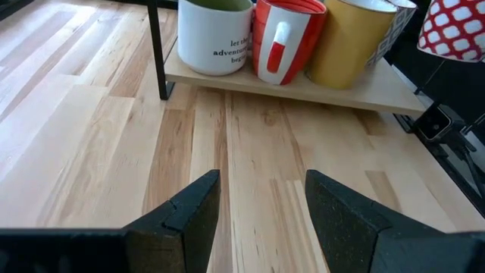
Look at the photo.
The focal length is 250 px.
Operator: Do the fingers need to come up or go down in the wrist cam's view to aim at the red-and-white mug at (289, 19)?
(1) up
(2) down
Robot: 1
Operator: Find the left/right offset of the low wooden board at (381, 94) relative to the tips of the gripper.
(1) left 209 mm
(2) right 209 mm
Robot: 2
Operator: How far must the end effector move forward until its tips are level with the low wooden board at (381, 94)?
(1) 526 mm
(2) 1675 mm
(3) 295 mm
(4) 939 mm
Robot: 3
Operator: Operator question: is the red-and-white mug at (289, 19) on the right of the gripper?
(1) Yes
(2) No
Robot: 1
